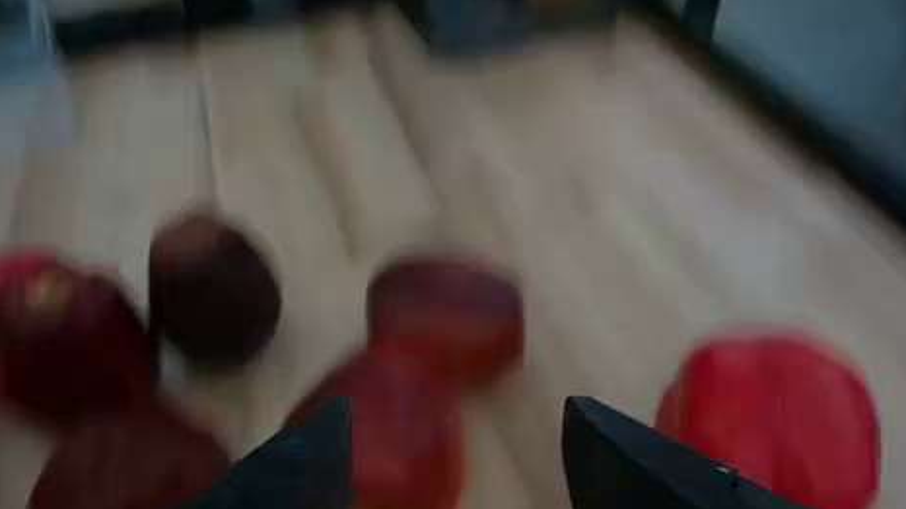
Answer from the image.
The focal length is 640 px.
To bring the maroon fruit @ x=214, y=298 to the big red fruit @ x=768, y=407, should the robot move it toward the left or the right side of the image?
right

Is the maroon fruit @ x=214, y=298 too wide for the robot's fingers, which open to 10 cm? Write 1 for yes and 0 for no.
0

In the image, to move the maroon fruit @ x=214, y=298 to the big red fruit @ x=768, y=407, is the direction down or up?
down

